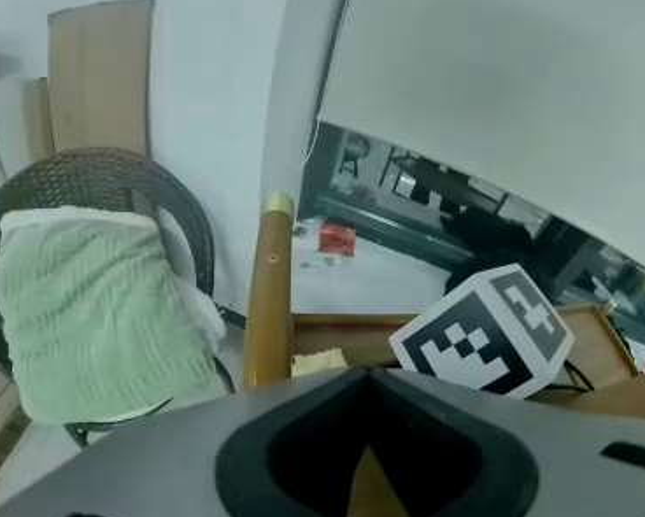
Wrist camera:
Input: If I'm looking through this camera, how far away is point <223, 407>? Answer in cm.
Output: About 7.6 cm from the camera.
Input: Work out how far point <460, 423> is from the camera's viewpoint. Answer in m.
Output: Around 0.061 m.
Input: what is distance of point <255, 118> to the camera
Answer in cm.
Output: Depth: 46.9 cm.
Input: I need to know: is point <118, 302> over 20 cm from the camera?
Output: yes
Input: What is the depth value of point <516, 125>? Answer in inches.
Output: Roughly 18.1 in.
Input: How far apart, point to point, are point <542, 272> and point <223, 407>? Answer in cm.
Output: Around 92.6 cm.
